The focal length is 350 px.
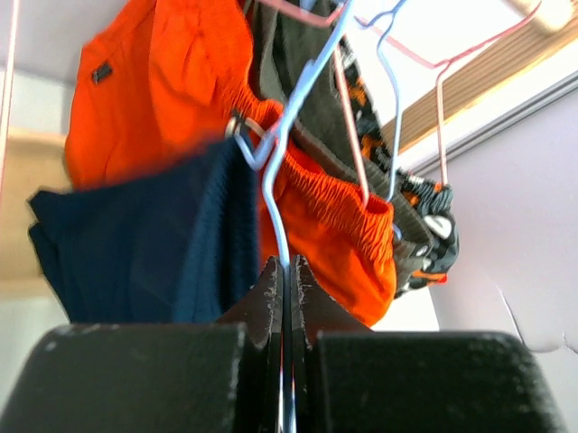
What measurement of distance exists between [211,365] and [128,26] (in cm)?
50.8

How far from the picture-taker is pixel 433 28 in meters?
0.633

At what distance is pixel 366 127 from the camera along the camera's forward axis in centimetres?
42.4

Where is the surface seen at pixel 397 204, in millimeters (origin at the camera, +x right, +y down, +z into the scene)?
(106, -10, 342)

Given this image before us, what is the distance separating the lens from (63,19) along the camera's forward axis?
53.0 centimetres

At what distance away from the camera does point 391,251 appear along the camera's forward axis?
285mm

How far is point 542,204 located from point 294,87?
76.3cm

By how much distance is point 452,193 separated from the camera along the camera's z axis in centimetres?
39.5

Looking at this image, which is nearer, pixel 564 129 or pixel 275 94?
pixel 275 94

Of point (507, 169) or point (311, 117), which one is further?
point (507, 169)

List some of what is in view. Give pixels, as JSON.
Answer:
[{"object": "navy shorts", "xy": [135, 244]}]

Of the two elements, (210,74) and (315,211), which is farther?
(210,74)

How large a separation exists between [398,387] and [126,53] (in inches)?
20.78

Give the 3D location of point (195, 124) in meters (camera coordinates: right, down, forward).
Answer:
(-0.101, -0.098, 0.387)

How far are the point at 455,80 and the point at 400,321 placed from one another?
0.627 meters

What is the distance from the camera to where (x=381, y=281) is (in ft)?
0.920

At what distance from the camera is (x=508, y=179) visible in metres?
0.915

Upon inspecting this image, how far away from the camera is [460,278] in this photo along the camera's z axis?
0.990 meters
